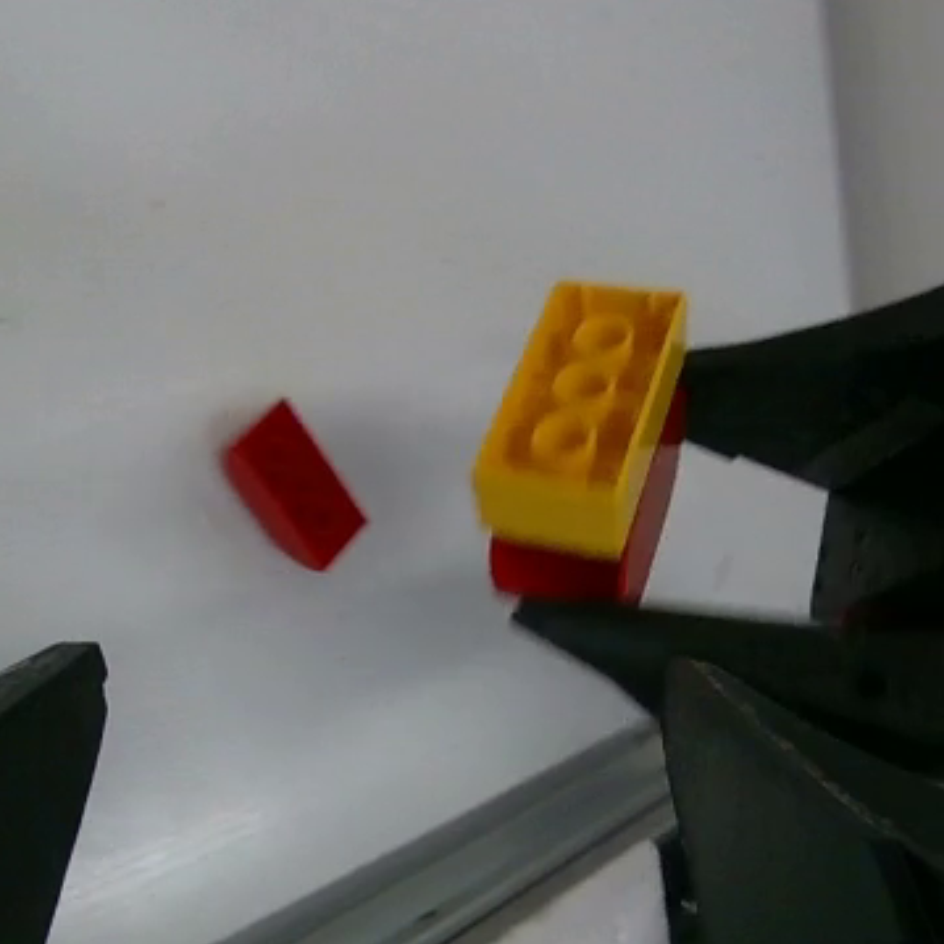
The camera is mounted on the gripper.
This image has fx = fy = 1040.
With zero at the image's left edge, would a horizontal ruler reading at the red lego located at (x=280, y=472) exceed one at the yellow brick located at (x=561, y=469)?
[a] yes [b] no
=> b
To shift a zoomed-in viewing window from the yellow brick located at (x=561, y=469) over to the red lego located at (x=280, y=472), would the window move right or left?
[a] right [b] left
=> b
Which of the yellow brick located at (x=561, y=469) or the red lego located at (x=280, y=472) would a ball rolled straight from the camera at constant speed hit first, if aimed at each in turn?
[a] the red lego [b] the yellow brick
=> b
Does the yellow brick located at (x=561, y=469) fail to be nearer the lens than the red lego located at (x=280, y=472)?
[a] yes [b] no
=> b
